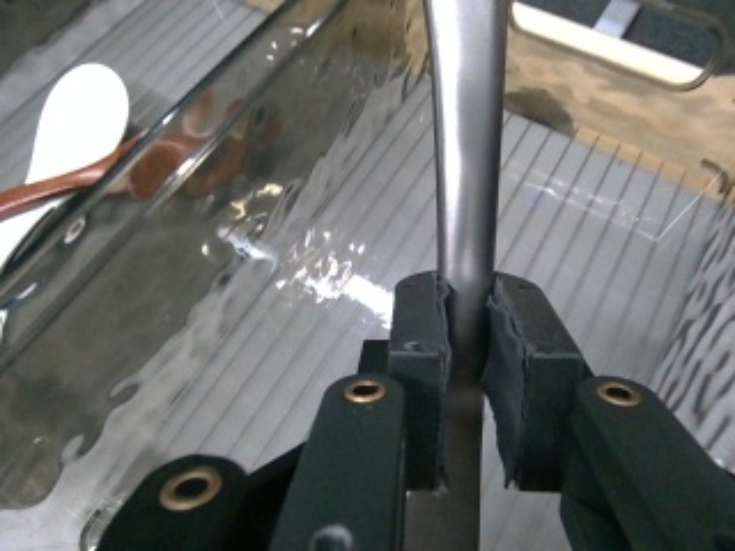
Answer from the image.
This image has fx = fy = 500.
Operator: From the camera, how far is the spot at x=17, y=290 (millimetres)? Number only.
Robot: 134
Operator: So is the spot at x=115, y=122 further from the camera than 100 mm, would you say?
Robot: Yes
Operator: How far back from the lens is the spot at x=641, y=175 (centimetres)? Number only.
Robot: 20.8
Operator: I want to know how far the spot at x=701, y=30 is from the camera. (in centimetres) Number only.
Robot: 17.1
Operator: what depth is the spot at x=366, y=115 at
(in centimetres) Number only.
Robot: 22.1
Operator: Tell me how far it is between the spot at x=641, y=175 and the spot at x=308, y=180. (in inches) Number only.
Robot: 5.7
